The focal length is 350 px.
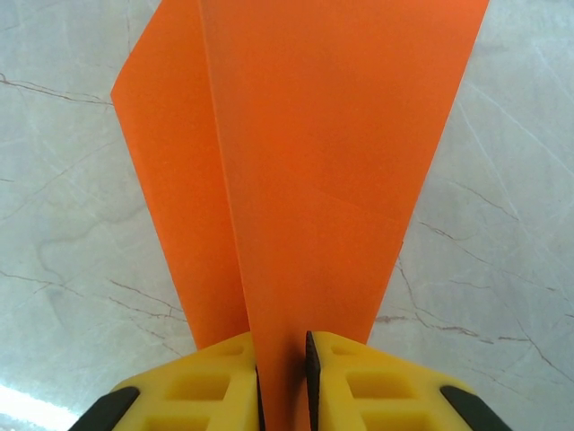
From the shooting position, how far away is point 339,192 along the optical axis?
0.335 feet

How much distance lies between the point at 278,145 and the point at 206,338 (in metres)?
0.057

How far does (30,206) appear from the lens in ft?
0.308

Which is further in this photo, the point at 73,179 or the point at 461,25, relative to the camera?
the point at 461,25

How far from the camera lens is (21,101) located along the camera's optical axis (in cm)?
9.8

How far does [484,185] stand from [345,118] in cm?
4.9

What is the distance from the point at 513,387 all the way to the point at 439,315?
1.18 inches

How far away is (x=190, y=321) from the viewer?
3.70 inches

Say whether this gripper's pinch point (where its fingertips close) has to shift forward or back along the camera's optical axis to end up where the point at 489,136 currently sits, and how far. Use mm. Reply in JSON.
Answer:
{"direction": "forward", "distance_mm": 20}

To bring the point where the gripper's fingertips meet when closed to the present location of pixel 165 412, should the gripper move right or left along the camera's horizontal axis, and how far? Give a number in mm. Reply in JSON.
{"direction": "left", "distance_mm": 21}

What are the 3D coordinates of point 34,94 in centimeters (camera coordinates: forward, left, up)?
(9.9, 7.0, 3.5)

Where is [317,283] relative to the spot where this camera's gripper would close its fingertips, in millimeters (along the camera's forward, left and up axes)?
(5, -8, 17)

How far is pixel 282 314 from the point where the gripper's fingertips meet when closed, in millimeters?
9

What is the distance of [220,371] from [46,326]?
0.173ft

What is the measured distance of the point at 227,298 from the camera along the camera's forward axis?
96 mm

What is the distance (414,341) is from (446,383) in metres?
0.039

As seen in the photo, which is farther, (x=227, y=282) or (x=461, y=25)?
(x=461, y=25)

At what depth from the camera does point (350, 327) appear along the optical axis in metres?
0.098

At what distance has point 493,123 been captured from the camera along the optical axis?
114mm

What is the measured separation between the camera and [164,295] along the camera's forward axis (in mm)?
95

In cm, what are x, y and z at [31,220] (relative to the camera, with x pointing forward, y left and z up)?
(9.4, 6.7, -0.1)

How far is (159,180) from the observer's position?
0.326 ft

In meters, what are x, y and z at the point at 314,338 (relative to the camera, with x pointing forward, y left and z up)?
(0.083, -0.007, -0.029)

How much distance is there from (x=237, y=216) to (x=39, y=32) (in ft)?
0.259

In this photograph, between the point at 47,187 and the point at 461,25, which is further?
the point at 461,25
